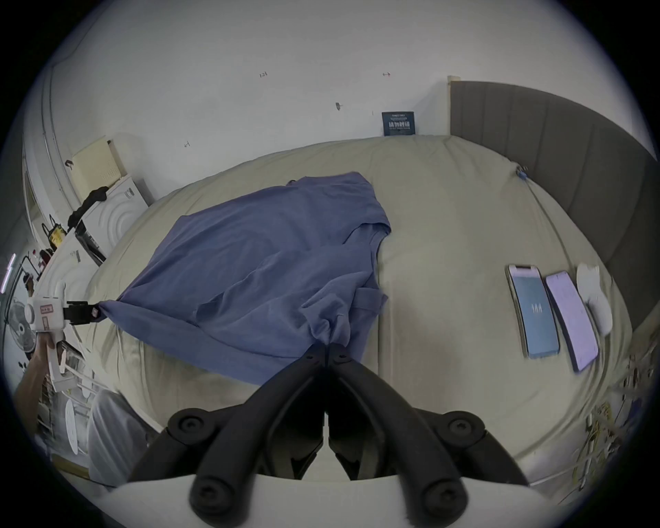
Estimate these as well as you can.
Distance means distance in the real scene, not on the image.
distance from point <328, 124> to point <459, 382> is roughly 44.8 inches
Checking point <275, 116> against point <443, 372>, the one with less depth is point <443, 372>.
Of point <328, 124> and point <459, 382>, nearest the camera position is point <459, 382>.
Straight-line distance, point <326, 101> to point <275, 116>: 11.1 inches.
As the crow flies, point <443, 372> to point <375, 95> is 44.7 inches.
